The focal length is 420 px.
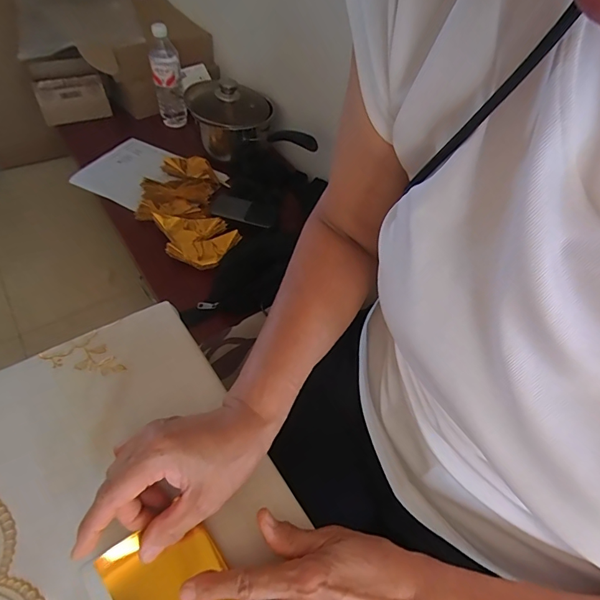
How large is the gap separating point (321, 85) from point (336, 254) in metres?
0.803

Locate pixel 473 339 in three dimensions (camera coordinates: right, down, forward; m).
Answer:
(0.097, 0.022, 0.234)

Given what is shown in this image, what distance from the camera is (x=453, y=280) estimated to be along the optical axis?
241mm

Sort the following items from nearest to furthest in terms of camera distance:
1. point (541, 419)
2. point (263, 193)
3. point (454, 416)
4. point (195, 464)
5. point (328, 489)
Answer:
1. point (541, 419)
2. point (454, 416)
3. point (195, 464)
4. point (328, 489)
5. point (263, 193)

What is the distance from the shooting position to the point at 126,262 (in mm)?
1114

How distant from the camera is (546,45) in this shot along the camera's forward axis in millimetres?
164

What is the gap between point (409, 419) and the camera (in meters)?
0.357

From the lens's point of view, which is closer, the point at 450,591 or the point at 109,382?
the point at 450,591

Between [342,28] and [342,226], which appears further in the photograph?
[342,28]

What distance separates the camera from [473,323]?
23.4cm

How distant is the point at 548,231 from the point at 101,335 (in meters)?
0.402

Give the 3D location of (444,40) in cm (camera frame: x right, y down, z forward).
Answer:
(7.0, -12.6, 20.3)

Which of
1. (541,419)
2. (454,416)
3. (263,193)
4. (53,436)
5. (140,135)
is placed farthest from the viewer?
(140,135)

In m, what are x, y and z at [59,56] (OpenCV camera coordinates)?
(-0.579, -0.586, 1.008)

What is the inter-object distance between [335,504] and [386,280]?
0.819 feet

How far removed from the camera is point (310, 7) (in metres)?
0.964

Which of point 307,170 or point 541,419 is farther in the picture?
point 307,170

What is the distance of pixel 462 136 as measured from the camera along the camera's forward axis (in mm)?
211

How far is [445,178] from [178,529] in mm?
294

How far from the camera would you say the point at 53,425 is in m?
0.368

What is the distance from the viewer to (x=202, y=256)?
77.3 cm

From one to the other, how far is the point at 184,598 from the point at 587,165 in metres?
0.348

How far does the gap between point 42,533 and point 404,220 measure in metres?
0.350
